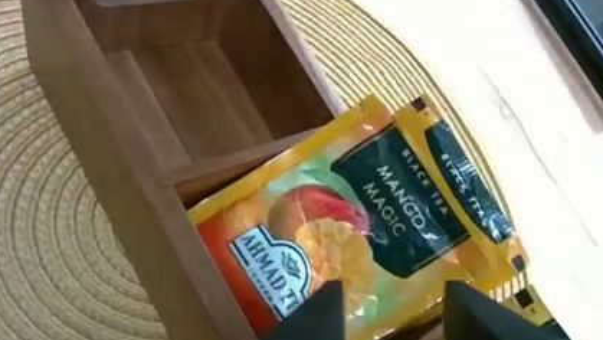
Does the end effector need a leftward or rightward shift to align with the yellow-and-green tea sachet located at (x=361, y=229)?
left
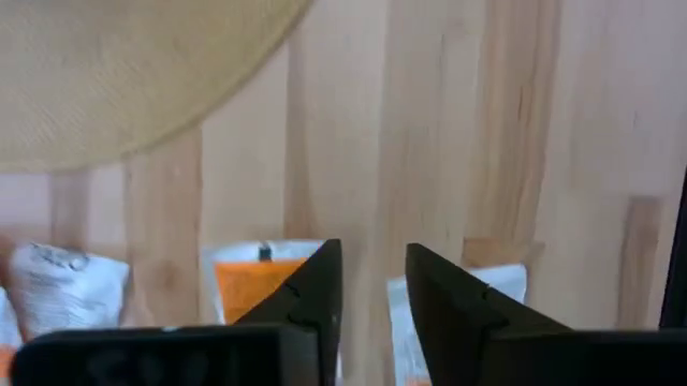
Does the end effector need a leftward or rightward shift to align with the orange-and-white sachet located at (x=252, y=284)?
left
